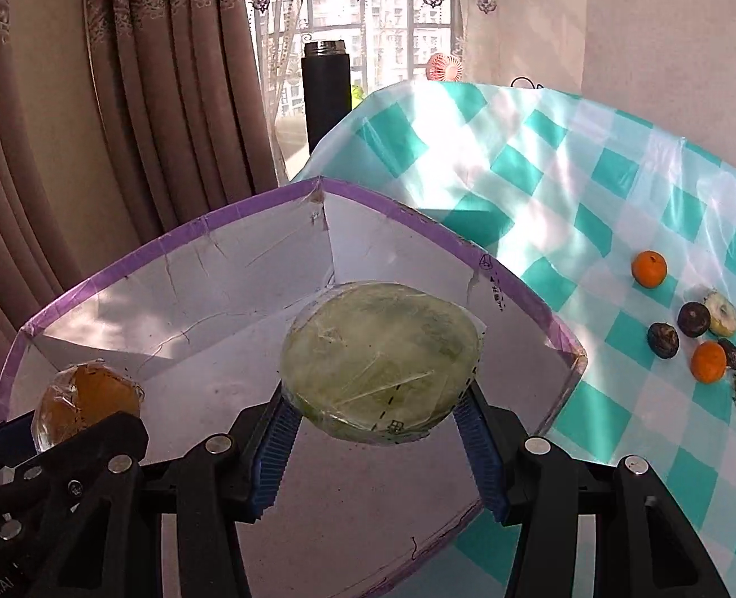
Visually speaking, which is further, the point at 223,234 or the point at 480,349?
the point at 223,234

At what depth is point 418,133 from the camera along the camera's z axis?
0.998 ft

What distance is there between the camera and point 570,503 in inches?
2.08

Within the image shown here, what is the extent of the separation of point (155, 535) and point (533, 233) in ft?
1.210

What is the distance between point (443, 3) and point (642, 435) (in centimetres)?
123.1

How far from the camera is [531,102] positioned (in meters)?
0.396

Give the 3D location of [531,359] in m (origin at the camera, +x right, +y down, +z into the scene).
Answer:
(0.085, 0.032, 0.166)

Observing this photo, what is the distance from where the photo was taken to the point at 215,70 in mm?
542

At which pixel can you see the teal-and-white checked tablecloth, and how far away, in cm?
(574,188), 36.4 cm

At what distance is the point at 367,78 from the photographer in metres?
1.066

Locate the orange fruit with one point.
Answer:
(84,409)

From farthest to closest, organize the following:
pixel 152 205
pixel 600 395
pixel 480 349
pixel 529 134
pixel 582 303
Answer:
pixel 152 205 → pixel 529 134 → pixel 582 303 → pixel 600 395 → pixel 480 349

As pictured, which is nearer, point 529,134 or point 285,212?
point 285,212

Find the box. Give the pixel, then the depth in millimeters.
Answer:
(161,290), 256 millimeters

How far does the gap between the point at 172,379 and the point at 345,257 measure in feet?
0.653

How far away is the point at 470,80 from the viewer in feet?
3.269

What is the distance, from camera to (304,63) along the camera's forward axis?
38.1cm

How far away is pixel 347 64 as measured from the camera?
0.389 metres

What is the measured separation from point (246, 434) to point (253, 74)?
76.0cm

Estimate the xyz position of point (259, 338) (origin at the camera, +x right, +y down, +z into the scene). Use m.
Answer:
(-0.100, 0.037, 0.310)
